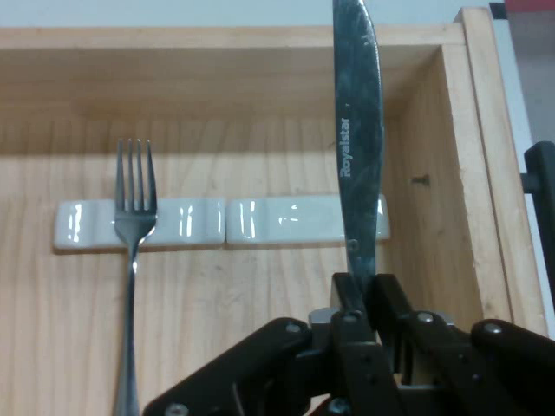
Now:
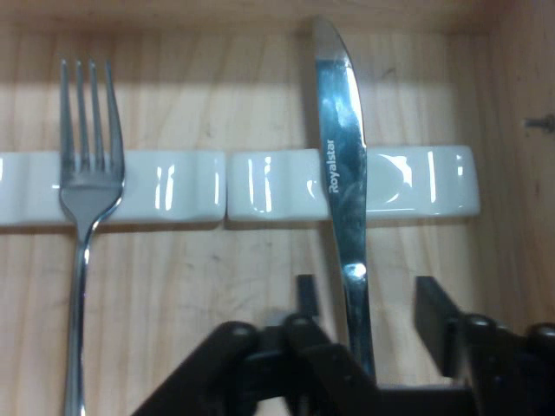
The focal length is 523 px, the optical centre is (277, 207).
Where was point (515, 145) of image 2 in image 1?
[413, 193]
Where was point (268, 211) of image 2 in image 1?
[253, 237]
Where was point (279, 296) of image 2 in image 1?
[261, 293]
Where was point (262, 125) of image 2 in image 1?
[249, 180]
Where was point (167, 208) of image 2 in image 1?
[188, 235]
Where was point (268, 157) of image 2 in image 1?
[253, 201]
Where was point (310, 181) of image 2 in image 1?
[280, 217]
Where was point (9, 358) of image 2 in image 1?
[83, 335]
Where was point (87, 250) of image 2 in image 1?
[134, 263]
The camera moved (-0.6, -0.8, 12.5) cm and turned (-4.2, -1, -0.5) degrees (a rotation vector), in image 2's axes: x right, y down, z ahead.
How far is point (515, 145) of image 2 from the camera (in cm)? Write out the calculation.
Same point in image 1: (413, 193)
Lens distortion: small
Corrected for the turn = (413, 193) rotated by (4.2, 1, 0.5) degrees = (424, 156)
Parallax in x = 424 - 515 = -91 px
Pixels from centre = 424 - 277 = 147 px
Depth = (focal length * move right - pixels from centre * move ahead) / parallax = (523 * (-0.6) - 147 * 12.5) / (-91) = (-313.8 - 1837.5) / (-91) = -2151.3 / (-91) = 23.6 cm
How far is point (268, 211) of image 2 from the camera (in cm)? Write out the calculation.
Same point in image 1: (253, 237)
Lens distortion: small
Corrected for the turn = (253, 237) rotated by (4.2, 1, 0.5) degrees = (262, 198)
Parallax in y = 198 - 211 = -13 px
Pixels from centre = 198 - 207 = -9 px
Depth = (focal length * move down - pixels from centre * move ahead) / parallax = (523 * (-0.8) - (-9) * 12.5) / (-13) = (-418.4 - (-112.5)) / (-13) = -305.9 / (-13) = 23.5 cm
